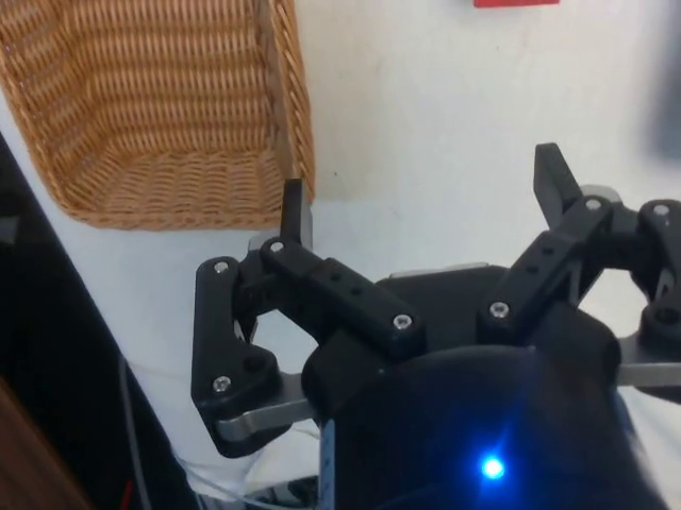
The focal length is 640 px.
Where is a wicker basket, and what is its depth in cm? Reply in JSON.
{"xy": [159, 190], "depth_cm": 49.8}
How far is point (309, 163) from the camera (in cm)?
44.1
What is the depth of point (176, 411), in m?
0.754
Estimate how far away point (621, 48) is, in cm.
43.8
